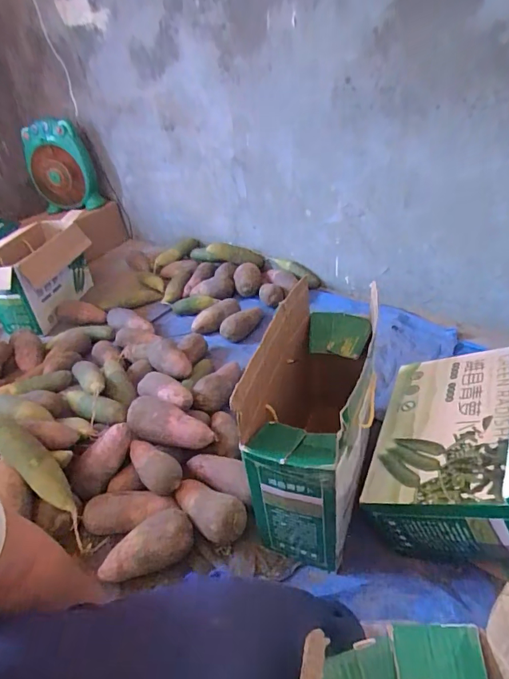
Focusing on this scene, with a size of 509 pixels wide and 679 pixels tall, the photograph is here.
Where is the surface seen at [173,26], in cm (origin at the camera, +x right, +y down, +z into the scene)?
(-18.9, -72.6, 96.5)

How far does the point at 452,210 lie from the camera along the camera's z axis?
102.4cm

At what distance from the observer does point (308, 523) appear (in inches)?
24.60

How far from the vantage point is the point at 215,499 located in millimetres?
739

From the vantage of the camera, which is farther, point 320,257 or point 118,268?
point 118,268

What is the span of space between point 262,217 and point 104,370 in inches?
27.45

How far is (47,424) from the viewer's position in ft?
2.627

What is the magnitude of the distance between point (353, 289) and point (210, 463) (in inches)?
28.46

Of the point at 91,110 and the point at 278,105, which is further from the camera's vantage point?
the point at 91,110

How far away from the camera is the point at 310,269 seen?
133.1 centimetres

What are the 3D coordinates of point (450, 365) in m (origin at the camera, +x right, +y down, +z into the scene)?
(0.372, 0.049, 0.797)

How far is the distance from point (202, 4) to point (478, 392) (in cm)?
93.1

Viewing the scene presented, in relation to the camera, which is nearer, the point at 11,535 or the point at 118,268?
the point at 11,535

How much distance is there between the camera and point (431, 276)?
1144 mm

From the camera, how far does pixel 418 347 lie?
108.3 cm

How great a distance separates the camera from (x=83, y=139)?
4.627 feet

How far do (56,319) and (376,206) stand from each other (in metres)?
1.001

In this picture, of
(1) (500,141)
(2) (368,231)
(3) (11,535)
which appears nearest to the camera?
(3) (11,535)

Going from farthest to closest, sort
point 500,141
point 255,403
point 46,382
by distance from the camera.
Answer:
point 46,382
point 500,141
point 255,403

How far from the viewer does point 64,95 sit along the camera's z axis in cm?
136.0

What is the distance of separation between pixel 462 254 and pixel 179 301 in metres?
0.814

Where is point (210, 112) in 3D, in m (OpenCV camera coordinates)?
(-0.125, -0.641, 1.181)

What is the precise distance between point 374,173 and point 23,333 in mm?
1076
